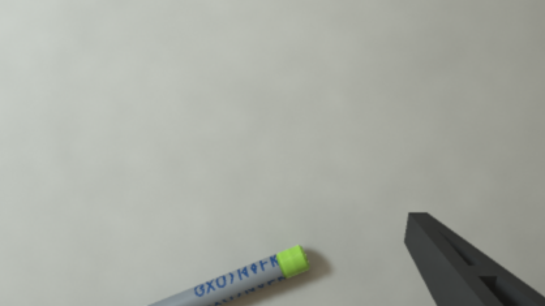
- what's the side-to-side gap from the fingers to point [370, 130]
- 3.0 inches right.
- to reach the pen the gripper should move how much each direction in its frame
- 0.1 inches left, 2.9 inches down, 2.4 inches forward.
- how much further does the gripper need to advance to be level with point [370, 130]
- Roughly 3.7 inches.
